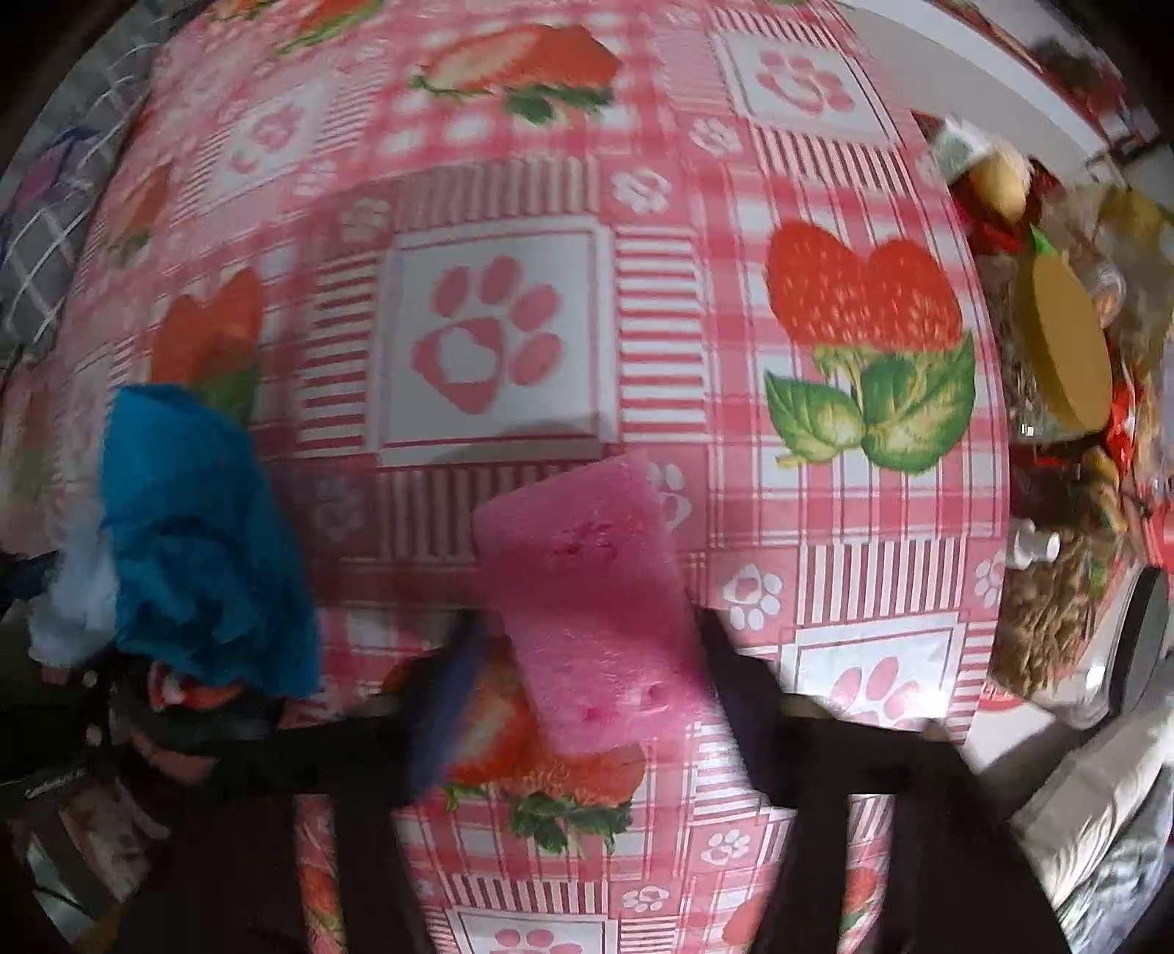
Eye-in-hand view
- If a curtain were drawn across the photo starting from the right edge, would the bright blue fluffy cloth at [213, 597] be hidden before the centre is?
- no
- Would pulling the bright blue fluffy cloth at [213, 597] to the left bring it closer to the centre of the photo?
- no
